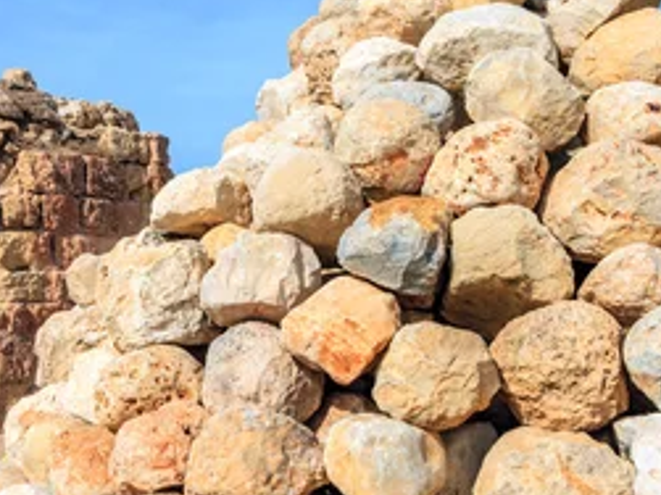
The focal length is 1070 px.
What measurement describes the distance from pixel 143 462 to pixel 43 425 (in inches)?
34.5

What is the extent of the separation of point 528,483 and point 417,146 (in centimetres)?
147

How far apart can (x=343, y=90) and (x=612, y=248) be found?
60.6 inches

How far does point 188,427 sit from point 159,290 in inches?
25.7

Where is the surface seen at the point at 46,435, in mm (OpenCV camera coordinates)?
(-1290, 851, 4730)

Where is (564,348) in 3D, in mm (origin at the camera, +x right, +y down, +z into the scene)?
(873, 384, 4096)

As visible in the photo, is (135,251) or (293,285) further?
(135,251)

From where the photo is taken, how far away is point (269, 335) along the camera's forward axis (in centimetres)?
424

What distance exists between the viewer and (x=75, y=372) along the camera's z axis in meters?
5.14

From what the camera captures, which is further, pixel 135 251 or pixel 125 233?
pixel 125 233

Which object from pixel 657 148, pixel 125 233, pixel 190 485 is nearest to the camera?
pixel 190 485

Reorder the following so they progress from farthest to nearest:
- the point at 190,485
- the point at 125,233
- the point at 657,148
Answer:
1. the point at 125,233
2. the point at 657,148
3. the point at 190,485

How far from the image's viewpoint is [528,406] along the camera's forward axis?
421cm

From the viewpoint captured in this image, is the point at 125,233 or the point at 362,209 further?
the point at 125,233

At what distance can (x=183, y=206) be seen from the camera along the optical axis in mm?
4811

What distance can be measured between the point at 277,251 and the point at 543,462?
4.26 ft

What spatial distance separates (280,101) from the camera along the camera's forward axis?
6.20m

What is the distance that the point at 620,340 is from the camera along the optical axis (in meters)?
4.23

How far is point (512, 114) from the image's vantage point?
473 cm

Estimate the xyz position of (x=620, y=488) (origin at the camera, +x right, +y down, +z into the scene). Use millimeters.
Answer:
(1069, 895, 4021)

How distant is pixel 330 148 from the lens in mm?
4993

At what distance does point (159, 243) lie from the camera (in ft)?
16.5

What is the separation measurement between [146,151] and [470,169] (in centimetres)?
517
